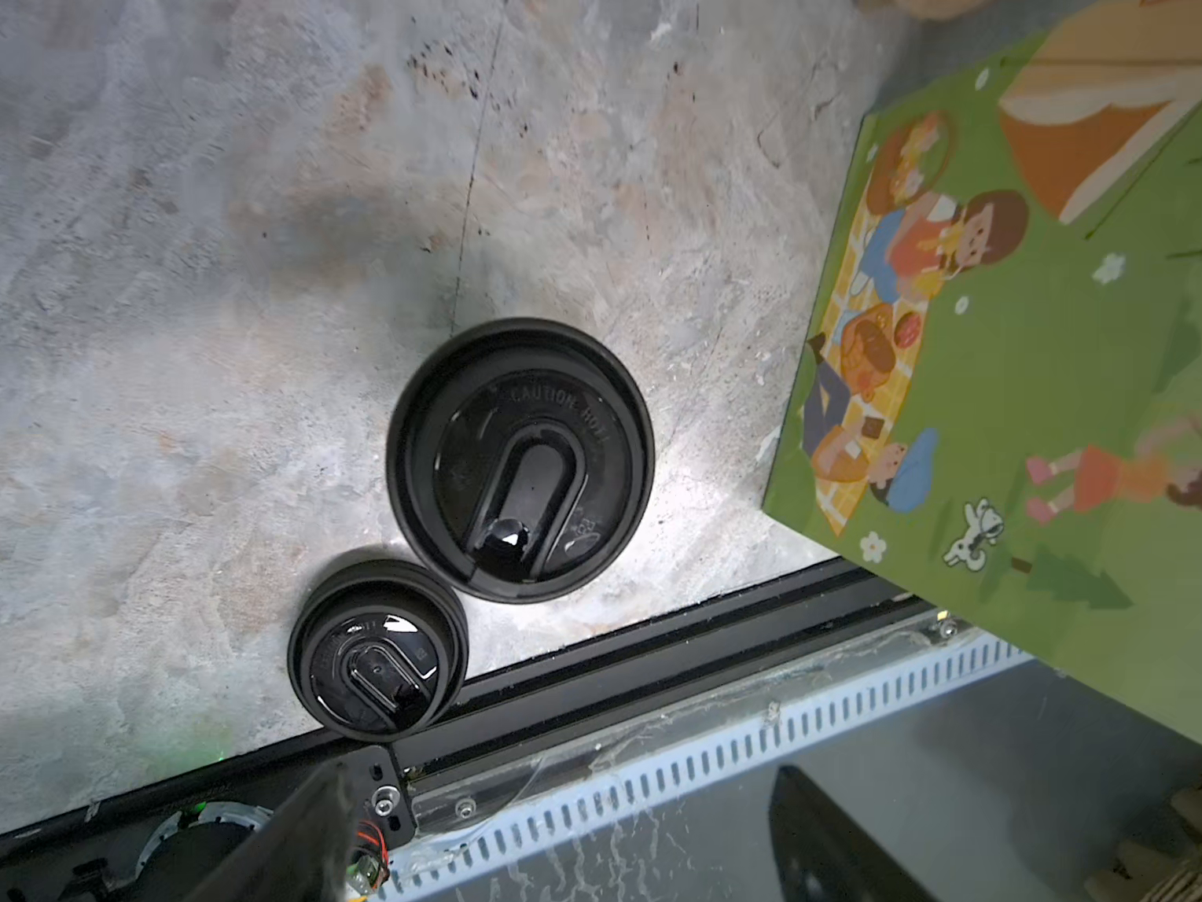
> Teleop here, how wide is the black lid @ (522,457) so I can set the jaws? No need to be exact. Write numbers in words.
Eighty-five millimetres
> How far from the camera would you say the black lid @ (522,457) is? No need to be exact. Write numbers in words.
One hundred fifty-eight millimetres
